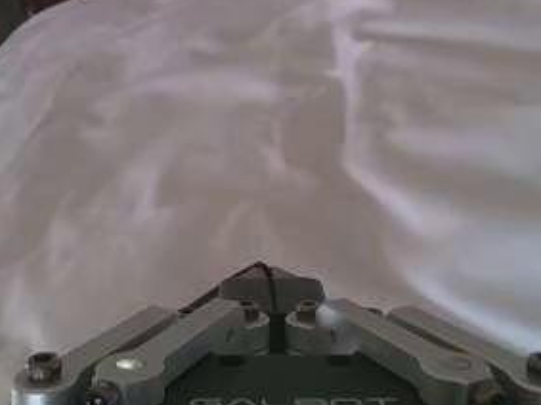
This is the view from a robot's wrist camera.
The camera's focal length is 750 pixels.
How far is the spot at 440,25 from me, looking through this camera? Report lengths in centimeters.
59.9 cm
Let me check the distance from the spot at 540,6 to the spot at 440,25. Report lengths in centimeters.
7.7 cm
Which one is closer up, the spot at 513,193 or the spot at 469,102?
the spot at 513,193
I need to know if the spot at 457,274 is closer than 90 cm to the camera.
yes
